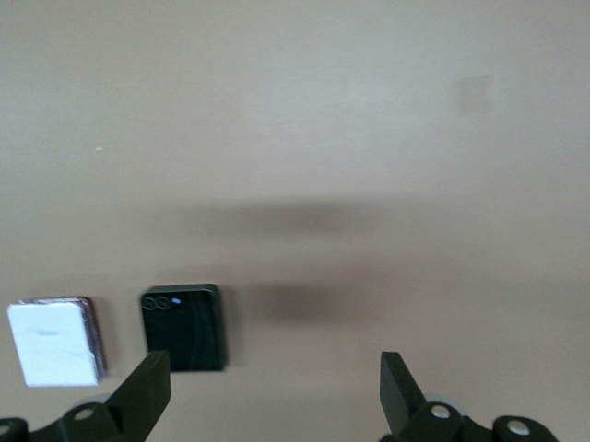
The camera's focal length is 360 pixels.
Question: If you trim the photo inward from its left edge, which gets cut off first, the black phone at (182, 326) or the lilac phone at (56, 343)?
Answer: the lilac phone

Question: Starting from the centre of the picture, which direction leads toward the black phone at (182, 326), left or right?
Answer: left

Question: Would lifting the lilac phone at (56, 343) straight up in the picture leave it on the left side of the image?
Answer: yes

